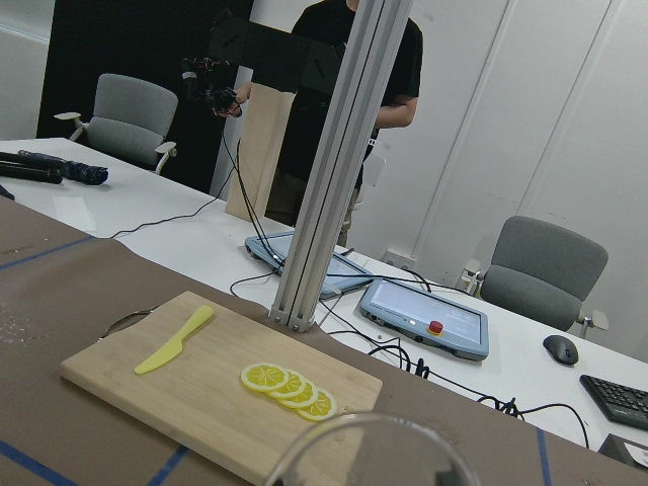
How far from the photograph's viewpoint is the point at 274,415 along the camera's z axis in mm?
534

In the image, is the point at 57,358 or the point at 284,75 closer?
the point at 57,358

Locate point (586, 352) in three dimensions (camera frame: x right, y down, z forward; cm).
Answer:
(68.9, 29.4, 123.1)

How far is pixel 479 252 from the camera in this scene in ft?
8.40

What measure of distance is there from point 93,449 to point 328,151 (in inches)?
17.37

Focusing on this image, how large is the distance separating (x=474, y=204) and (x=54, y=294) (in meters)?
2.20

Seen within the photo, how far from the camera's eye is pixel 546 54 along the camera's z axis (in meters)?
2.21

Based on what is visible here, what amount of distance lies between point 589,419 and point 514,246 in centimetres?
125.7

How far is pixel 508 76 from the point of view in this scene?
228.1cm

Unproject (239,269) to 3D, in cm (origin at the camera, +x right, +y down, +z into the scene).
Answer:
(-20.4, 6.8, 111.3)

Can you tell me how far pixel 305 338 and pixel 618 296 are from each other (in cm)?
230.6

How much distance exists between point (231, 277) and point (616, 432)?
853mm

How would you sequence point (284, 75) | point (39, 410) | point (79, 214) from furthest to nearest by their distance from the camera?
point (284, 75), point (79, 214), point (39, 410)

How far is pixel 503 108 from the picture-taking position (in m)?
2.33

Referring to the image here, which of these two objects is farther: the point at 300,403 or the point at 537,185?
the point at 537,185

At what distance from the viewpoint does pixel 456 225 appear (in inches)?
100.62

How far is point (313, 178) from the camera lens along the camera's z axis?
660 millimetres

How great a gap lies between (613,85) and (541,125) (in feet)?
1.12

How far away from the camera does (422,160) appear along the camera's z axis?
2.51 meters

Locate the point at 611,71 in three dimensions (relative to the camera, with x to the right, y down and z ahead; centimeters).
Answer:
(132.0, -78.6, 215.5)

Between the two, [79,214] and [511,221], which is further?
[511,221]

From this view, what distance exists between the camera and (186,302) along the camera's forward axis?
2.283ft

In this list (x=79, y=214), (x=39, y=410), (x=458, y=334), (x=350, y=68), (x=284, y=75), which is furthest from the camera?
(x=284, y=75)
